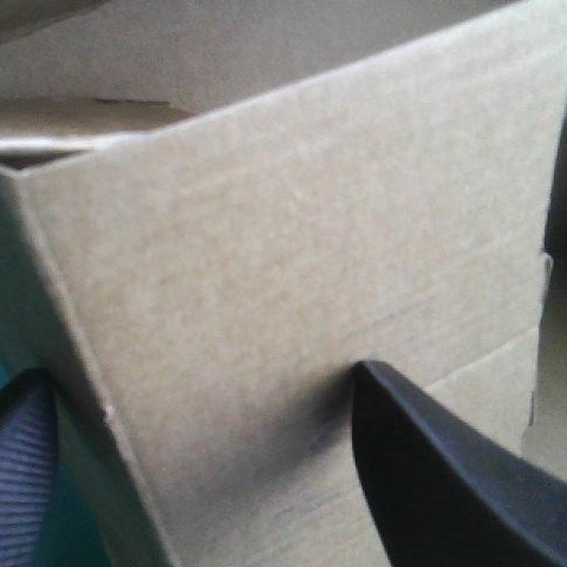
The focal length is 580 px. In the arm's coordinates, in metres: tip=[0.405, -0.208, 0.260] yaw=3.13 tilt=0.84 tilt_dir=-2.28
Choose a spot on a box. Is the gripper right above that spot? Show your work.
Box: at (277, 235)
Spot straight below the gripper: (208, 407)
Error right in the picture ≈ -0.009 m, ignoring height (the point only appears right of the landing spot because of the viewpoint)
Error up in the picture ≈ 0.027 m
Picture right, in the arm's axes = (cos(yaw), sin(yaw)) = (cos(3.13), sin(3.13)) = (-1.000, 0.012)
Picture up, in the arm's axes = (-sin(yaw), cos(yaw)) = (-0.012, -1.000)
Move = error right × picture right + error up × picture up = -0.009 × (-1.000, 0.012) + 0.027 × (-0.012, -1.000) = (0.009, -0.027) m
Goal = tip + move = (0.405, -0.208) + (0.009, -0.027) = (0.414, -0.235) m
Distance to move = √(0.009² + (-0.027)²) = 0.028 m
Lined up (within 0.02 m)? 0.028 ≥ 0.02, so no
